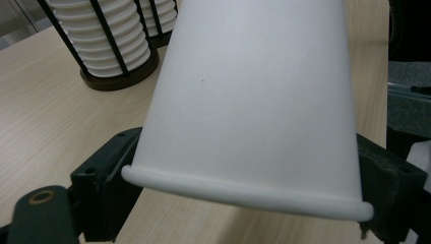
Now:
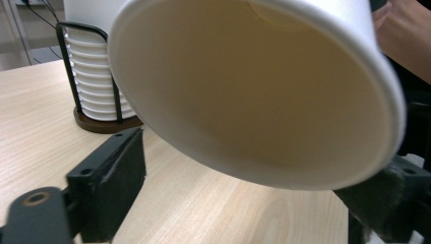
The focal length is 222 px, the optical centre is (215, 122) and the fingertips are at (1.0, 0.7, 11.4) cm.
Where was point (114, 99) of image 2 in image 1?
[113, 51]
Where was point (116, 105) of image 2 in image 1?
[117, 58]
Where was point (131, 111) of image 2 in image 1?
[136, 61]
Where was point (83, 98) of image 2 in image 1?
[84, 57]
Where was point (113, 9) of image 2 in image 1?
out of view
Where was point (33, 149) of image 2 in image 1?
[53, 117]
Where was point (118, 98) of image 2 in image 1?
[117, 49]
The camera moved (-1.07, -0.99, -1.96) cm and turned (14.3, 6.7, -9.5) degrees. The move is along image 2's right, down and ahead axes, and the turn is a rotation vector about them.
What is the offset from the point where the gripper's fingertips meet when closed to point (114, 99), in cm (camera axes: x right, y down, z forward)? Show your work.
Match in image 1: (113, 51)
Lens distortion: small
With the camera's turn undone = (113, 51) rotated by (-14.3, -6.7, 9.5) degrees = (96, 88)
Disparity in x = 96 − 114 = -18 px
Pixels from centre = 96 − 215 = -119 px
Depth = (focal length × move right − pixels from centre × move ahead) / disparity = (222 × (-1.07) − (-119) × (-1.96)) / (-18) = (-237.54 − 233.24) / (-18) = -470.78 / (-18) = 26.2 cm
Right of the camera ≈ -12.1 cm
Down from the camera ≈ -2.8 cm
From the fingertips = (right, down, depth) − fingertips = (-12.1, -2.8, 26.2) − (1.0, 0.7, 11.4) = (-13.1, -3.5, 14.8) cm
Would the fingertips close on that exact spot? no
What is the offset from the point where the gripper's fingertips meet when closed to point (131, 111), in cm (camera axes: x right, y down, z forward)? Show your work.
Match in image 1: (136, 61)
Lens distortion: small
With the camera's turn undone = (136, 61) rotated by (-14.3, -6.7, 9.5) degrees = (116, 102)
Disparity in x = 116 − 131 = -15 px
Pixels from centre = 116 − 215 = -99 px
Depth = (focal length × move right − pixels from centre × move ahead) / disparity = (222 × (-1.07) − (-99) × (-1.96)) / (-15) = (-237.54 − 194.04) / (-15) = -431.58 / (-15) = 28.8 cm
Right of the camera = (x − centre x) × depth / focal length = (131 − 215) × 28.8 / 222 = -10.9 cm
Down from the camera = (y − centre y) × depth / focal length = (111 − 122) × 28.8 / 222 = -1.4 cm
From the fingertips = (right, down, depth) − fingertips = (-10.9, -1.4, 28.8) − (1.0, 0.7, 11.4) = (-11.9, -2.1, 17.4) cm
Would the fingertips close on that exact spot? no
